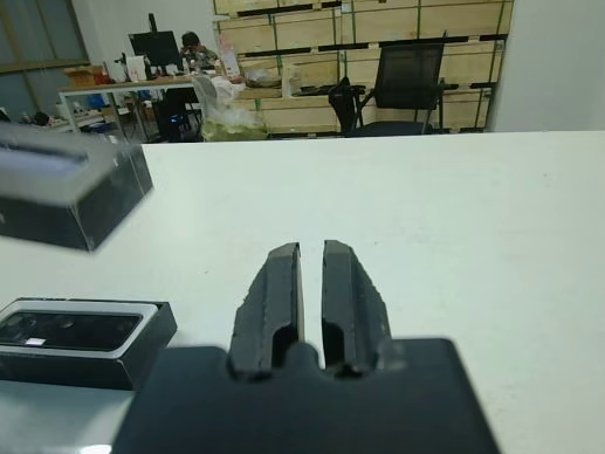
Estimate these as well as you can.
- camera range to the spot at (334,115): 8.7ft
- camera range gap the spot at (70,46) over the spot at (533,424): 15.1ft
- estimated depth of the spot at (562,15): 6.6ft
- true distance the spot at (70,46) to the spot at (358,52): 13.6ft
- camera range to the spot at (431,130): 7.8ft
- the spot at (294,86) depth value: 9.7ft
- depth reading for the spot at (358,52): 8.5ft
